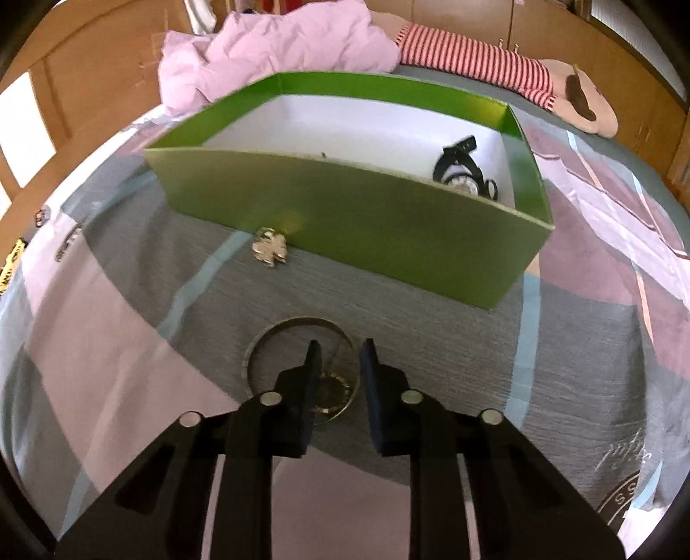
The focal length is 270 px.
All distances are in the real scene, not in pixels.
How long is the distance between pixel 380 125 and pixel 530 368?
271 millimetres

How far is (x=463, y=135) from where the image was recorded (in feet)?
0.752

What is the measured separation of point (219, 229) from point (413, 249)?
0.476 feet

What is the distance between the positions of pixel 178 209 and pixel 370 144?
0.197m

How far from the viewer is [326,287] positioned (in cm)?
15.7

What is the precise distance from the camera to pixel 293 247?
6.86 inches

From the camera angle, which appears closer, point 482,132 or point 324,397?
point 324,397

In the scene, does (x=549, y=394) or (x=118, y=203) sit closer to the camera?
(x=549, y=394)

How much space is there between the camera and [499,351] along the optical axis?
129 mm

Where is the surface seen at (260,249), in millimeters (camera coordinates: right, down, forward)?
(-52, -20, 163)

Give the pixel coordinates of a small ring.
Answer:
(331, 394)

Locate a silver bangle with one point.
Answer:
(276, 334)

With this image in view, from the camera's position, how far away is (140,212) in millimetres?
211

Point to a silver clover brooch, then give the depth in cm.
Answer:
(271, 250), 16.2 cm

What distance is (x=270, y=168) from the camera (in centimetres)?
12.3

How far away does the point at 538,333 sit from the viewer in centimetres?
13.2

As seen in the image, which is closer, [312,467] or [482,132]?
[312,467]

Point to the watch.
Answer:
(459,167)

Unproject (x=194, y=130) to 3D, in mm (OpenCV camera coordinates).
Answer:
(-137, -139, 190)

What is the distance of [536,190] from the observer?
0.350 feet

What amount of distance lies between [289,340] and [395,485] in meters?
0.093
